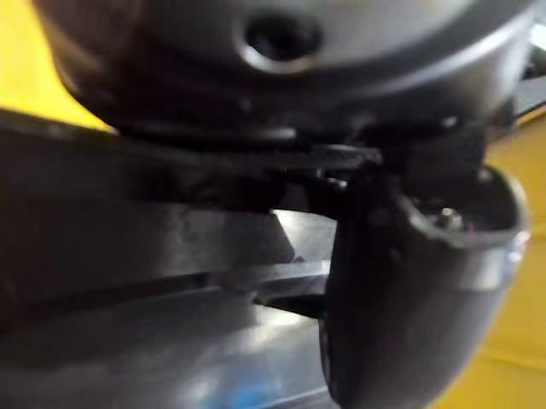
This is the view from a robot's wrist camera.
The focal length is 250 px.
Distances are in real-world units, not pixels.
For the log: distance between the point at 161,190 and the point at 131,358?
~6.0 cm
Range to the point at 342,388?
Roughly 7.4 cm.
Tell me how far into the scene the point at 131,358 sits, measured from the camera.
8.9 cm.
Depth order question: does the point at 182,367 come after the point at 352,305 going away from the camera? (Y/N)
Y
At what distance from the camera does the point at 161,190 appear?
7.5 cm or so.
Judge whether the point at 50,125 lies more than 10 cm away from the camera. (Y/N)
N
I want to know how far the point at 91,328 is from the camera.
I'd estimate 8.1 cm.
Please compute the straight-line distance between the point at 91,328 and the point at 342,388.
I'd say 7.9 cm.
